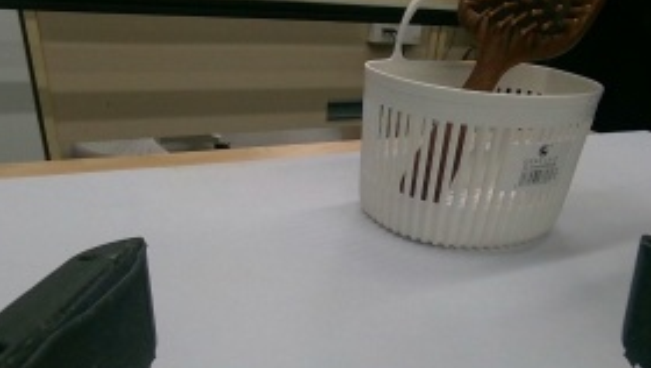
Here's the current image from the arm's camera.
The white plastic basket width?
95 mm

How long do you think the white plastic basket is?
135 mm

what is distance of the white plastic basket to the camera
301 mm

